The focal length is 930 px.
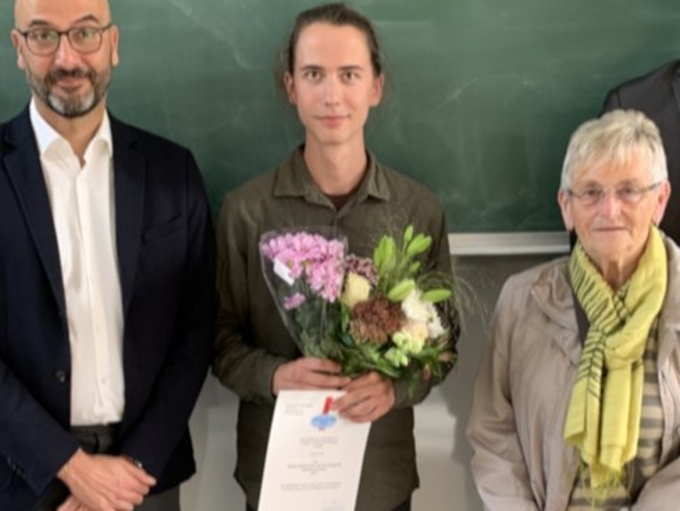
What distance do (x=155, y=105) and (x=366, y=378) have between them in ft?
3.49

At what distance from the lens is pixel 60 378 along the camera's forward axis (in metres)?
2.17

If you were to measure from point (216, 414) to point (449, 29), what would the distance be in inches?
52.2

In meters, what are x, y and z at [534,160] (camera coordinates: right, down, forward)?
(0.56, -0.28, 2.67)

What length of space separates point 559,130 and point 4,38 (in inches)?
62.3

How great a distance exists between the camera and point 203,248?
2292 mm

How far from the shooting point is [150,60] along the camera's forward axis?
260cm

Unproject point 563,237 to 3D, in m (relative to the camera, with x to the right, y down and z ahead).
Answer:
(0.65, -0.05, 2.69)

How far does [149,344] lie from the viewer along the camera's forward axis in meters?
2.22

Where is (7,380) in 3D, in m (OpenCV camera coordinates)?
(-0.74, 0.28, 2.12)

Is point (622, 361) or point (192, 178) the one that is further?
point (192, 178)

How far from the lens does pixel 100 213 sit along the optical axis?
2232 millimetres

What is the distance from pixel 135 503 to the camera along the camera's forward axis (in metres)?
2.22

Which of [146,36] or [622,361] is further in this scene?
[146,36]

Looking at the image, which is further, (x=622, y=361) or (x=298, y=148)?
(x=298, y=148)

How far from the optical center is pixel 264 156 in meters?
2.64

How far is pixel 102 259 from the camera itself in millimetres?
2231

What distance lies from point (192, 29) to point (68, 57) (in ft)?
1.75

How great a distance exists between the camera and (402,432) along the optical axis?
7.86 ft

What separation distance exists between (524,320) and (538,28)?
37.2 inches

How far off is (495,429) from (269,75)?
1159mm
